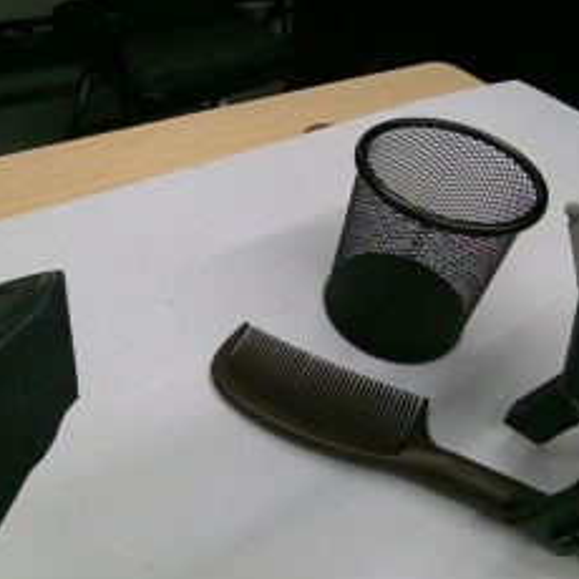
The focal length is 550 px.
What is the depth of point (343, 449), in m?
0.25
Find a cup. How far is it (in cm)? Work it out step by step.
Location: (449, 192)
Opposite edges: (409, 360), (462, 127)
Size in the image = sqrt((462 - 409)^2 + (360 - 127)^2) = 239 px
Real size ≈ 12.5 cm
Depth = focal length * real size / size in the image = 550 * 12.5 / 239 = 28.8 cm
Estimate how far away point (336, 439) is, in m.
0.25
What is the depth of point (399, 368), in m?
0.29
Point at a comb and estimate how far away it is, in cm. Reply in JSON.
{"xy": [341, 414], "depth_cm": 26.3}
